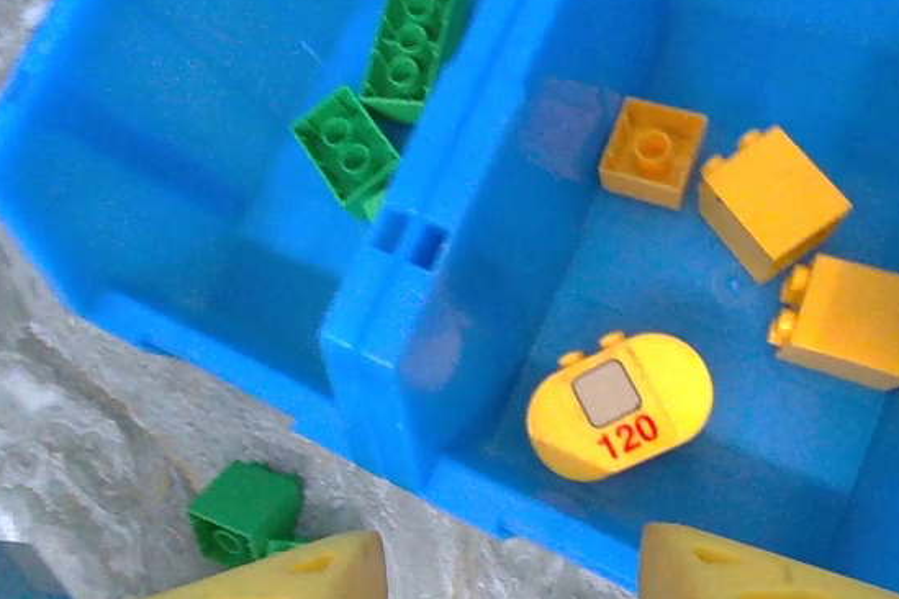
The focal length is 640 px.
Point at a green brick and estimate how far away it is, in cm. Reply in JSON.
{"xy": [243, 513], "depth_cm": 24.5}
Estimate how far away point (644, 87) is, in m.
0.26
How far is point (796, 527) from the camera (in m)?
0.22
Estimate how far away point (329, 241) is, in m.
0.29
